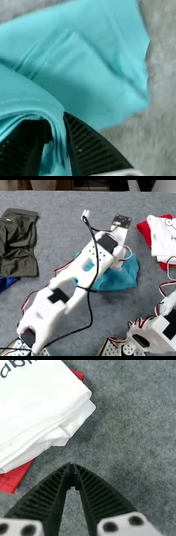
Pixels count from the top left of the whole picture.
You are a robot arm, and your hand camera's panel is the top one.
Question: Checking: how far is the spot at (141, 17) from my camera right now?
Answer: Around 20.3 cm.

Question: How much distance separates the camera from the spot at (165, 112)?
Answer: Around 22.5 cm.

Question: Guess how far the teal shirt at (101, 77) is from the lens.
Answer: Around 18.3 cm.

